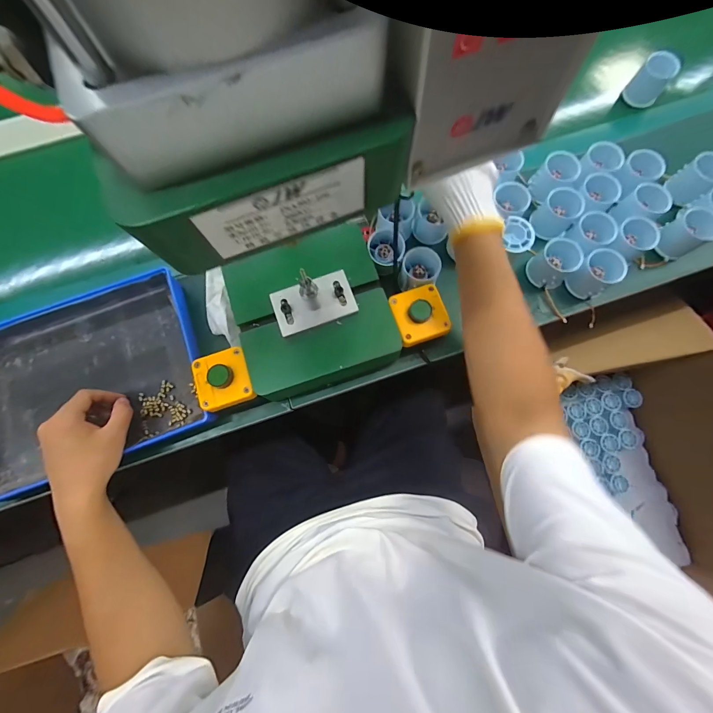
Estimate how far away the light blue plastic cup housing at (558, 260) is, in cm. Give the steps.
Edges: (531, 284), (576, 243)
True size: about 8.7 cm
Apparent size = sqrt((576 - 531)^2 + (284 - 243)^2) = 61 px
Focal length: about 330 px
Depth = focal length * true size / apparent size = 330 * 8.7 / 61 = 47.1 cm
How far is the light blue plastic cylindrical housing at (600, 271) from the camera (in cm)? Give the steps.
Edges: (567, 290), (624, 257)
True size: about 9.3 cm
Apparent size = sqrt((624 - 567)^2 + (290 - 257)^2) = 66 px
Depth = focal length * true size / apparent size = 330 * 9.3 / 66 = 46.5 cm
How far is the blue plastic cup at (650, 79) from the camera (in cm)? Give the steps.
Edges: (673, 53), (628, 106)
True size: about 11.7 cm
Apparent size = sqrt((673 - 628)^2 + (106 - 53)^2) = 70 px
Depth = focal length * true size / apparent size = 330 * 11.7 / 70 = 55.2 cm
